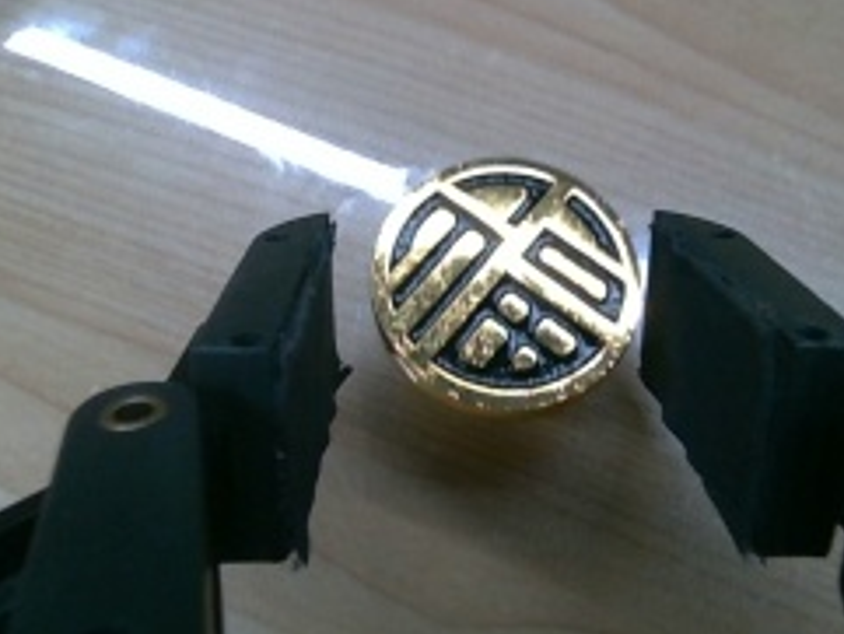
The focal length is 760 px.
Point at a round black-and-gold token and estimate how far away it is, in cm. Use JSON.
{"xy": [502, 281], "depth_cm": 8.5}
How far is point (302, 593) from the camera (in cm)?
10.5
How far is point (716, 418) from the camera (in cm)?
7.8
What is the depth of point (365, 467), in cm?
11.2
